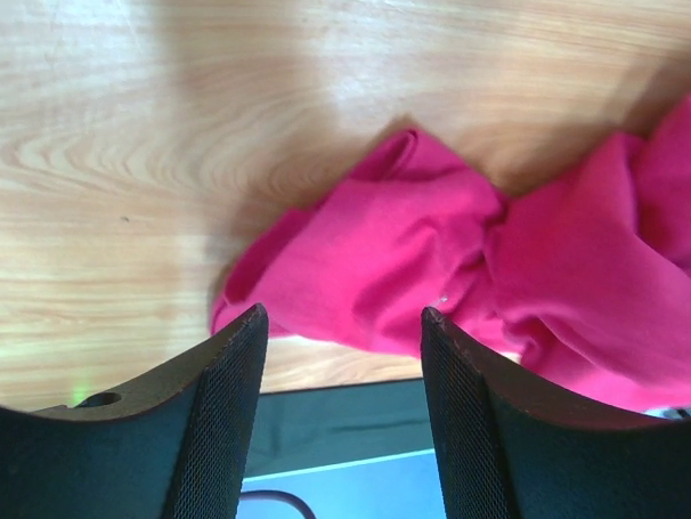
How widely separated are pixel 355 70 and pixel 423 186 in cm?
5.0

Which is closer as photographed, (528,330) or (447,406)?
(447,406)

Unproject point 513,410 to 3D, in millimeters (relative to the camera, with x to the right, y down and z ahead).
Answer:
(27, 24, 70)

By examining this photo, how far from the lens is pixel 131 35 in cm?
13.2

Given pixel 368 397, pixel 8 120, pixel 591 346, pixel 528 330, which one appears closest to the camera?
pixel 8 120

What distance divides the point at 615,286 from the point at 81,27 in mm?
198

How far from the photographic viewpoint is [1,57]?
128 millimetres

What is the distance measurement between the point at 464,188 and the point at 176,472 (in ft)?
0.498

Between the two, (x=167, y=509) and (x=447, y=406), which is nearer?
(x=167, y=509)

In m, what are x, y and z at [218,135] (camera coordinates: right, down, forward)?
(-0.046, -0.045, 0.160)

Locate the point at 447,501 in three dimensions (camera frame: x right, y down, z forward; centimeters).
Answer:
(2.6, 6.1, 11.2)

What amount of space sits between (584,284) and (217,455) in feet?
0.484

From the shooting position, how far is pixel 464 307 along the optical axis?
8.67 inches

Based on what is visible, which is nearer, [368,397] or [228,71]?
[228,71]

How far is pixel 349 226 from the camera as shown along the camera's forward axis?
0.568 ft

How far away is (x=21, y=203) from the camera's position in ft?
0.526

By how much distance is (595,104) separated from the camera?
18.8 centimetres

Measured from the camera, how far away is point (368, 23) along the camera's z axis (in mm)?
145

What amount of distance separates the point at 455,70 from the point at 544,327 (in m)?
0.116

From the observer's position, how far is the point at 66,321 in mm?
205

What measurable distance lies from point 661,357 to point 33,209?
0.235 meters

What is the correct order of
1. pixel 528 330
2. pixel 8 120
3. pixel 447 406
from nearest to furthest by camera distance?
pixel 447 406
pixel 8 120
pixel 528 330

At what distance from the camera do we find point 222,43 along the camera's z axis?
0.139 meters
